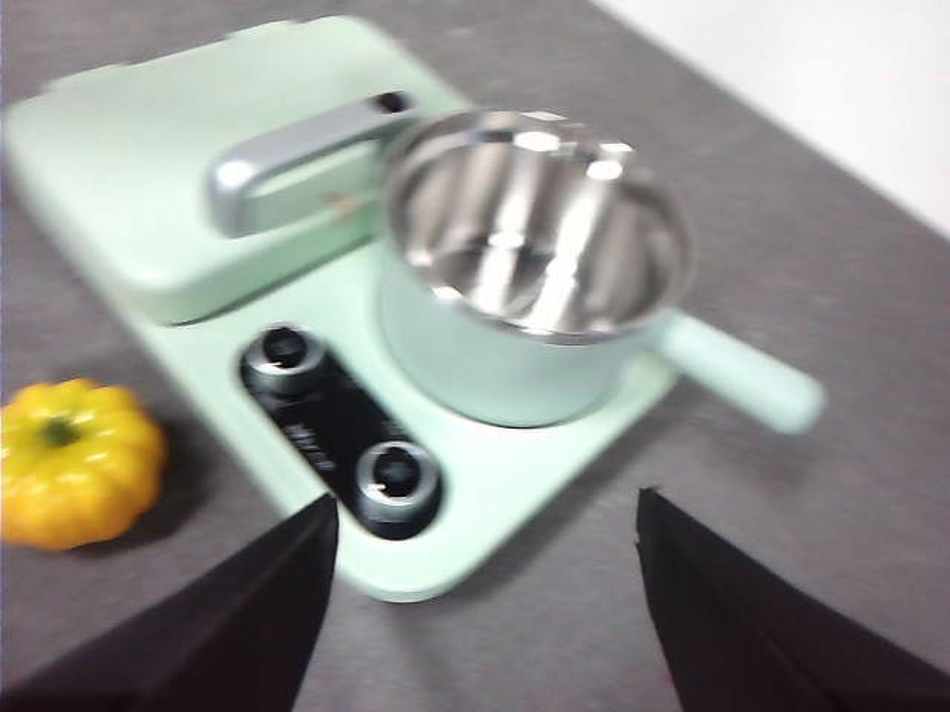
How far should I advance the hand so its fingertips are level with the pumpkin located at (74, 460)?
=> 16.1 centimeters
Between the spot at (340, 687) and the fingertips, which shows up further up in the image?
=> the fingertips
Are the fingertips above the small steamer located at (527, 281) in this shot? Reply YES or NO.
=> NO
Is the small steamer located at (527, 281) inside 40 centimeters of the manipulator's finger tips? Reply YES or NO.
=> YES
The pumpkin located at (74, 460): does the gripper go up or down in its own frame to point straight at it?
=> down
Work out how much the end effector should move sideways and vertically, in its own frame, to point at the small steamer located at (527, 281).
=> 2.3 centimeters right, 2.9 centimeters down
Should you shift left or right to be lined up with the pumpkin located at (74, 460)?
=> left
